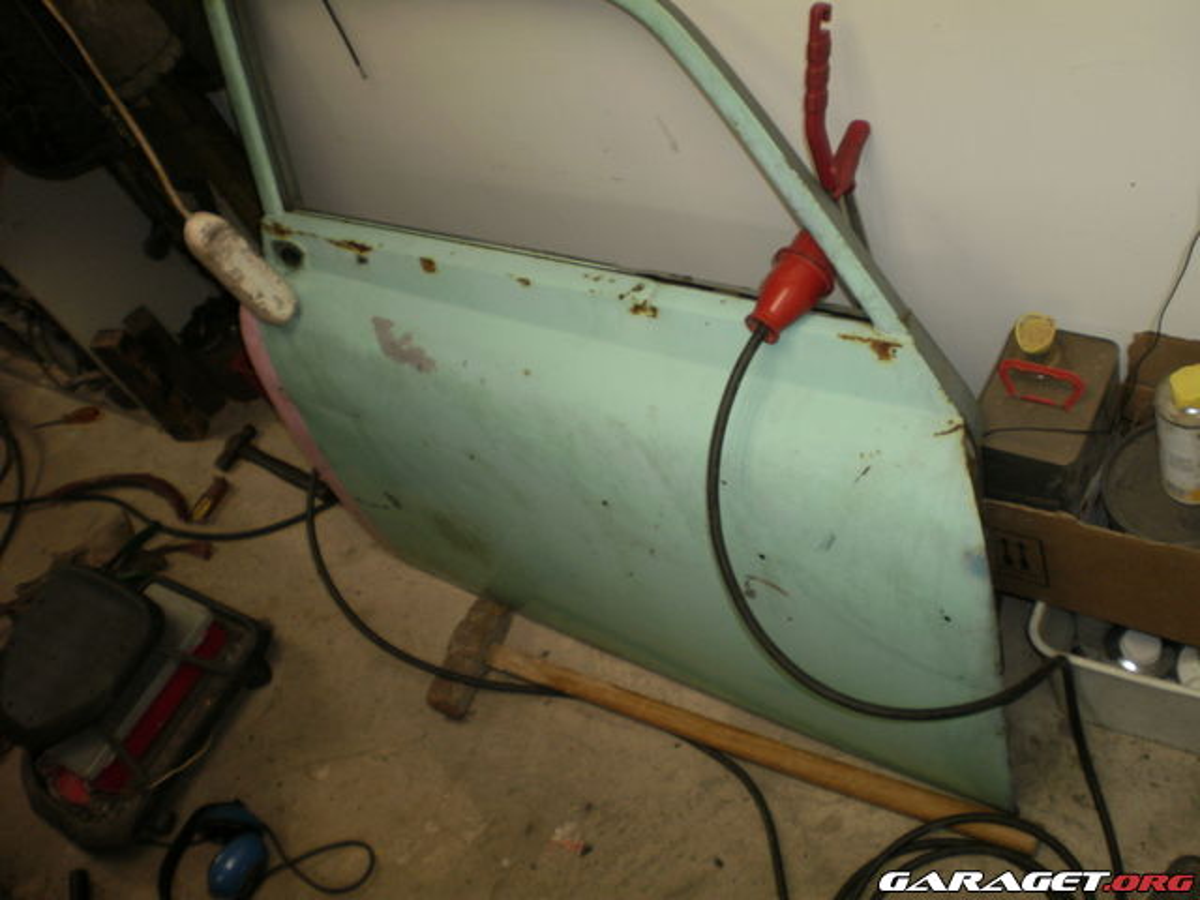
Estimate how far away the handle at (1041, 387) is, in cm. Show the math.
Opposite edges: (997, 373), (1085, 394)
Actual size across the line of sight ≈ 10.1 cm
Size in pixels = √((1085 - 997)² + (394 - 373)²) = 90 px
Focal length ≈ 1250 px
Depth = focal length × actual size / size in pixels = 1250 × 10.1 / 90 = 140.3 cm
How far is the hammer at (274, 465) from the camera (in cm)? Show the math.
Opposite edges: (215, 459), (336, 498)
Actual size across the line of sight ≈ 24.3 cm
Size in pixels = √((336 - 215)² + (498 - 459)²) = 127 px
Depth = focal length × actual size / size in pixels = 1250 × 24.3 / 127 = 239.2 cm
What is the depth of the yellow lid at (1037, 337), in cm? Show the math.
Opposite edges: (1012, 332), (1057, 332)
Actual size across the line of sight ≈ 5.2 cm
Size in pixels = 1057 - 1012 = 45 px
Depth = focal length × actual size / size in pixels = 1250 × 5.2 / 45 = 144.4 cm
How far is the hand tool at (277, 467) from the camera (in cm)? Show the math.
Opposite edges: (215, 459), (336, 498)
Actual size across the line of sight ≈ 24.3 cm
Size in pixels = √((336 - 215)² + (498 - 459)²) = 127 px
Depth = focal length × actual size / size in pixels = 1250 × 24.3 / 127 = 239.2 cm
